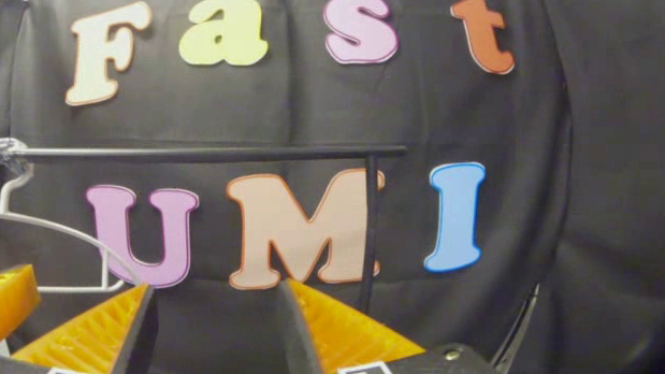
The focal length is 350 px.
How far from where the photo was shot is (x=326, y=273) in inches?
30.09

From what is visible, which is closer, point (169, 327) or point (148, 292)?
point (148, 292)

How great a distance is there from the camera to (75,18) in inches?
28.13

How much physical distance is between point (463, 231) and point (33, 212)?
112.9cm

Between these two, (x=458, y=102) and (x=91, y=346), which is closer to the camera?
(x=91, y=346)

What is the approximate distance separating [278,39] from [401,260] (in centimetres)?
67.4

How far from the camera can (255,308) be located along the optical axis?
0.742m

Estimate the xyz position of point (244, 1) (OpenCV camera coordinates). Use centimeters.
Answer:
(-20.1, -55.5, 76.8)

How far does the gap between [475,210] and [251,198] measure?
0.556m

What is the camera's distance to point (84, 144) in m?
0.709

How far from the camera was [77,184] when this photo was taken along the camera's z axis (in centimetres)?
69.3

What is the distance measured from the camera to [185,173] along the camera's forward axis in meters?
0.731

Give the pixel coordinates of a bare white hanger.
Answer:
[0,213]

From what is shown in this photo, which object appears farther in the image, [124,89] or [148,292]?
[124,89]

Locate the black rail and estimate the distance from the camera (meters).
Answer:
(190,154), 0.366 meters

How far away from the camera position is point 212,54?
75.6 centimetres

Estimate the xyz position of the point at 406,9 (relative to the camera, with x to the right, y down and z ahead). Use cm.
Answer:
(24.4, -52.3, 81.9)

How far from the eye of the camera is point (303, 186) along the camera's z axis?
76.5cm

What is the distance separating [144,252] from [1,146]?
0.531 m
